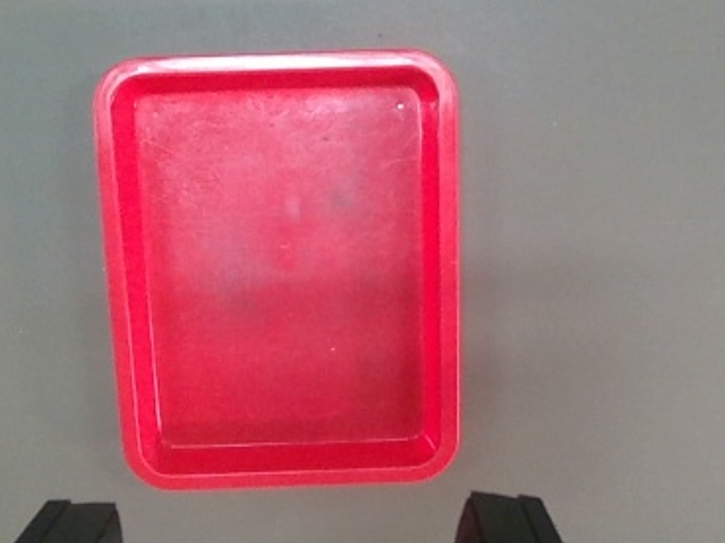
> Looking at this photo, what's the depth of the point at (461, 386)?
24.5 inches.
> Looking at this photo, what's the depth of the point at (280, 313)?
23.9 inches.
> Looking at this photo, what's the depth of the point at (197, 339)?
24.0 inches.
> Looking at this photo, what's the depth of the point at (209, 130)?
22.8 inches.
